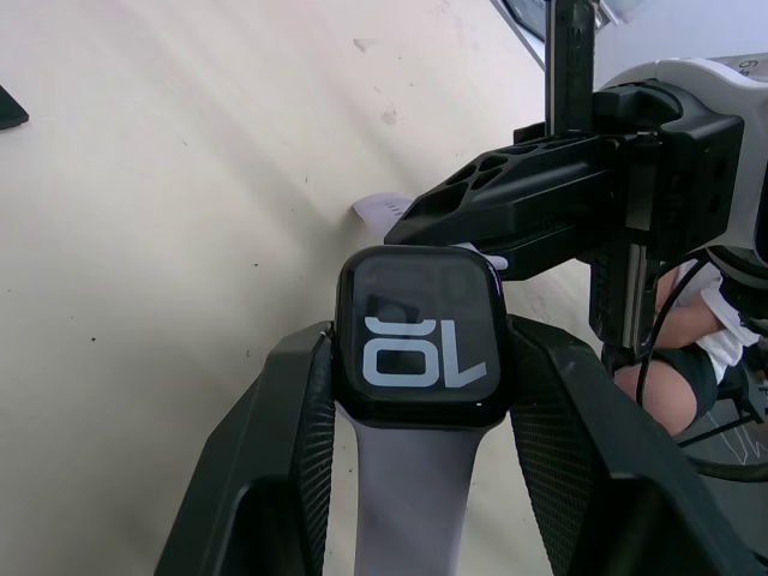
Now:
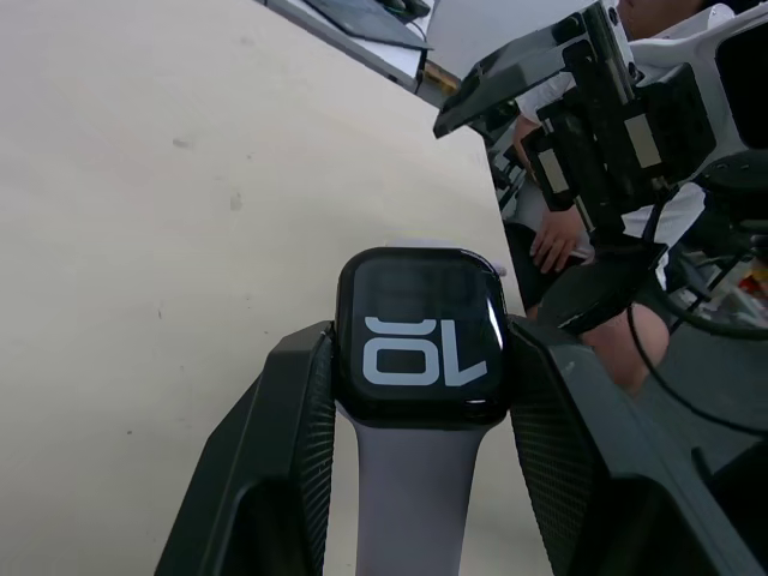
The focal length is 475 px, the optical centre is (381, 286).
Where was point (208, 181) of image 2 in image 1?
[372, 89]
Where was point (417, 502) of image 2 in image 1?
moved
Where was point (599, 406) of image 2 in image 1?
on the gripper
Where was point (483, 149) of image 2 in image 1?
hidden
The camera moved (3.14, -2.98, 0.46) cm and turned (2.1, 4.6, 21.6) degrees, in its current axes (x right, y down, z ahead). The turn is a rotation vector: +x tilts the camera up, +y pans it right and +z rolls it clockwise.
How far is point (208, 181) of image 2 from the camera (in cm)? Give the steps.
Same point in image 1: (372, 89)
Lens distortion: small
Corrected for the turn = (372, 89) rotated by (-2.1, -4.6, -21.6) degrees = (266, 131)
Disparity in x = 266 - 208 = 58 px
Pixels from centre = 266 - 381 = -115 px
Depth = (focal length × move right - pixels from centre × move ahead) / disparity = (475 × 3.14 - (-115) × 0.46) / 58 = (1491.5 - (-52.9)) / 58 = 1544.4 / 58 = 26.6 cm
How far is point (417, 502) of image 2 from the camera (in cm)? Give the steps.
Same point in image 1: it moved, so can't triangulate
Estimated depth ≈ 9.2 cm
